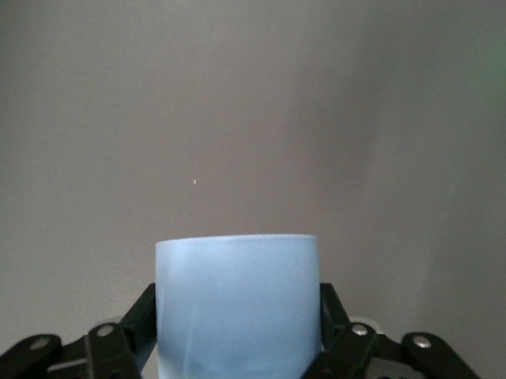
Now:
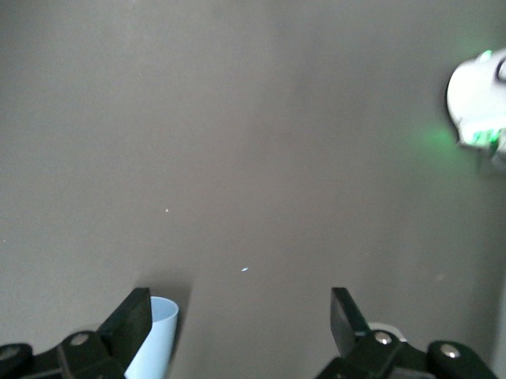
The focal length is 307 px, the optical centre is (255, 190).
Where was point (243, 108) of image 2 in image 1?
[270, 50]
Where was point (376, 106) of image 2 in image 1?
[452, 17]
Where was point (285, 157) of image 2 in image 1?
[327, 104]
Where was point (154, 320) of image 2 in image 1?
[192, 300]
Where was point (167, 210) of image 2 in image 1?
[195, 181]
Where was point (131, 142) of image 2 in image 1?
[148, 109]
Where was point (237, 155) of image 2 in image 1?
[268, 108]
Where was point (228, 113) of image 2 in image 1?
[253, 59]
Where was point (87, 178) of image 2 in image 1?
[109, 155]
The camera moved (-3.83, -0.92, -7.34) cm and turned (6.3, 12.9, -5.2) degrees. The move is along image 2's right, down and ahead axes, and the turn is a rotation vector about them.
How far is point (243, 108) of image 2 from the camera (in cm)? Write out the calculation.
In image 1: (270, 50)
Lens distortion: small
With the camera's turn undone = (270, 50) rotated by (-6.3, -12.9, 5.2) degrees = (212, 87)
Disparity in x = 212 - 243 = -31 px
Pixels from centre = 212 - 255 = -43 px
Depth = (focal length * move right - pixels from centre * move ahead) / disparity = (307 * (-3.83) - (-43) * (-7.34)) / (-31) = (-1175.81 - 315.62) / (-31) = -1491.43 / (-31) = 48.1 cm
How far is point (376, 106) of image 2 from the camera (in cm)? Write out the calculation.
In image 1: (452, 17)
Lens distortion: small
With the camera's turn undone = (452, 17) rotated by (-6.3, -12.9, 5.2) degrees = (370, 87)
Disparity in y = 87 - 106 = -19 px
Pixels from centre = 87 - 190 = -103 px
Depth = (focal length * move down - pixels from centre * move ahead) / disparity = (307 * (-0.92) - (-103) * (-7.34)) / (-19) = (-282.44 - 756.02) / (-19) = -1038.46 / (-19) = 54.7 cm
